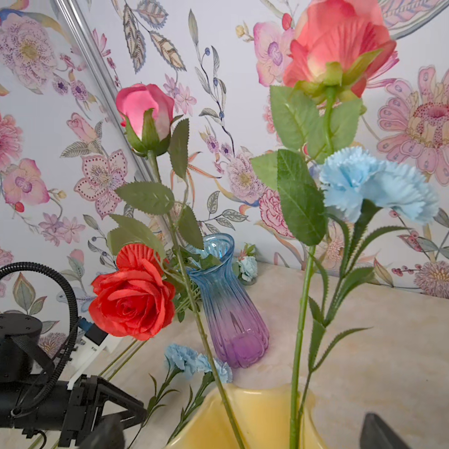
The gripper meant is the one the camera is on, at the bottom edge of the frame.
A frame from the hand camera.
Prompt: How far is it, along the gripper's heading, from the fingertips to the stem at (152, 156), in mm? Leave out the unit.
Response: 233

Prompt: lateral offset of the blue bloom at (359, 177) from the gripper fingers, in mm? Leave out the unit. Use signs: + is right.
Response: 67

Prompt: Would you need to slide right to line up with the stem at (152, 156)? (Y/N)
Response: N.

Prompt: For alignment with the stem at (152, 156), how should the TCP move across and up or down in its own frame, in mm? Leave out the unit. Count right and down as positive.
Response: (-85, -43)

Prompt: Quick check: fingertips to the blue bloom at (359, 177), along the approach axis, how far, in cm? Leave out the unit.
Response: 11.6

